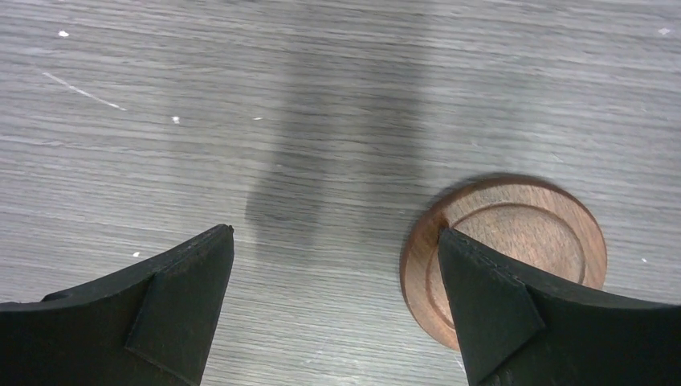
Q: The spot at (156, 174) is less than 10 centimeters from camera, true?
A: No
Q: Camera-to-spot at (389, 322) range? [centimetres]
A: 17.4 centimeters
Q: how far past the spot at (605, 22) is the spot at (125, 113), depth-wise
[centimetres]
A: 2.2 centimeters
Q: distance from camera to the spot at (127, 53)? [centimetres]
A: 14.4 centimeters
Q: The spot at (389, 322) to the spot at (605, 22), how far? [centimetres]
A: 15.6 centimeters
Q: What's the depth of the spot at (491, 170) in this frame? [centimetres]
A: 14.8 centimeters
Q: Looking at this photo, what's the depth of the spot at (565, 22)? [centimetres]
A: 13.0 centimeters
